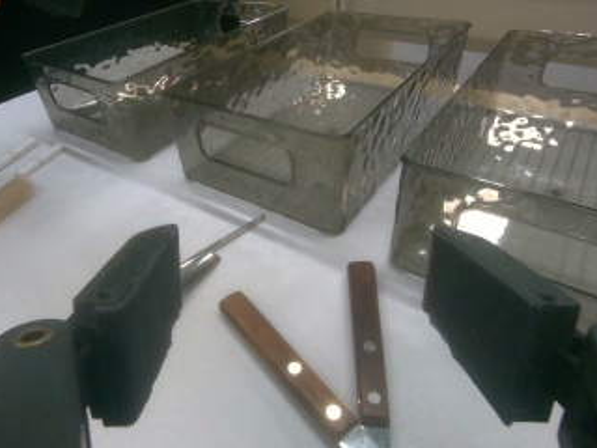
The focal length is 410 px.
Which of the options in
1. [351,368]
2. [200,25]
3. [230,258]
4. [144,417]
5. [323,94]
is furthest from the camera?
[200,25]

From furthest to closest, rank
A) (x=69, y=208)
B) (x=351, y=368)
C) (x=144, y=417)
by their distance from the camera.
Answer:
(x=69, y=208)
(x=351, y=368)
(x=144, y=417)

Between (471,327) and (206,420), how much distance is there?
14.8 centimetres

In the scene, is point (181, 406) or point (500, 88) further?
point (500, 88)

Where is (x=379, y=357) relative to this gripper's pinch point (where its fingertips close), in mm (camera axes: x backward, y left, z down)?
(-90, -40, 59)

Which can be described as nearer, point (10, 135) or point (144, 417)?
point (144, 417)

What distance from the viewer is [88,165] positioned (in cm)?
36.3

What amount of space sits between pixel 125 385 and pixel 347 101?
1.383 feet

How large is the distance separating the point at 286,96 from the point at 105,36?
0.719ft

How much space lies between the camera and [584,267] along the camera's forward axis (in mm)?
258

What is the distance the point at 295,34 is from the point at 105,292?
41.1cm

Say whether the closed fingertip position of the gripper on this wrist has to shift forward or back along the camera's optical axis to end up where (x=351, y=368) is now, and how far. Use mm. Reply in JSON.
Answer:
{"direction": "forward", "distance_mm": 95}

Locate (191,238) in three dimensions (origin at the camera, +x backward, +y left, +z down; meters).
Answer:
(-0.285, 0.077, 0.010)

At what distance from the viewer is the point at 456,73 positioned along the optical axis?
414mm

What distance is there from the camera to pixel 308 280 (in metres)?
0.253

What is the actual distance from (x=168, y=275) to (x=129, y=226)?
0.757ft

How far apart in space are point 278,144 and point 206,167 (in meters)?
0.083

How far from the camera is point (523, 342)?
0.070 m

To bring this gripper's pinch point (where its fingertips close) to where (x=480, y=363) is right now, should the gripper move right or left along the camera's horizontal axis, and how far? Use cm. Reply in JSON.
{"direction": "right", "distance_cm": 3.6}

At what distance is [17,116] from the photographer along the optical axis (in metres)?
0.449

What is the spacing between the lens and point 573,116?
395mm

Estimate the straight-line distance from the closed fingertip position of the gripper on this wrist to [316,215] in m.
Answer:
0.166

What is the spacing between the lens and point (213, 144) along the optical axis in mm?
306

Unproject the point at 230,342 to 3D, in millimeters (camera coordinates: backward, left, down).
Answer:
(-219, 37, 65)

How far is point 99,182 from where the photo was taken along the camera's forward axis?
1.120 ft

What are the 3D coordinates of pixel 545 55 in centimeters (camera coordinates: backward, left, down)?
(-38.0, -22.1, -15.2)

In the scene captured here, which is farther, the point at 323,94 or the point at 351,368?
the point at 323,94
